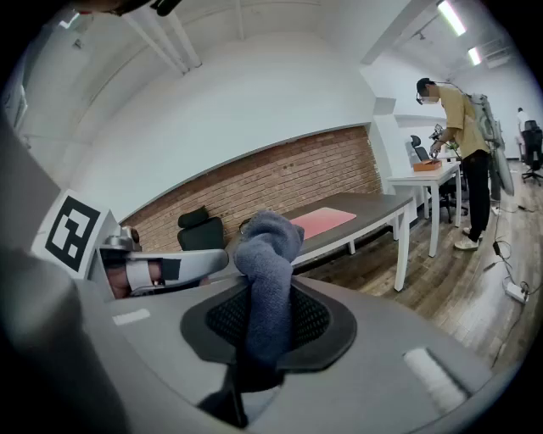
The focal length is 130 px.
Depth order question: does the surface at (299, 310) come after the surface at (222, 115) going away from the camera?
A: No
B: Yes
A
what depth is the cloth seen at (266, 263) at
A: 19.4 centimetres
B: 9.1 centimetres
B
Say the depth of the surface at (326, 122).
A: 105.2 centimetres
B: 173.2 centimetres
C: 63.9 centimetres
A
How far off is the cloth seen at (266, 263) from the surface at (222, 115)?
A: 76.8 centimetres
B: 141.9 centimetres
B
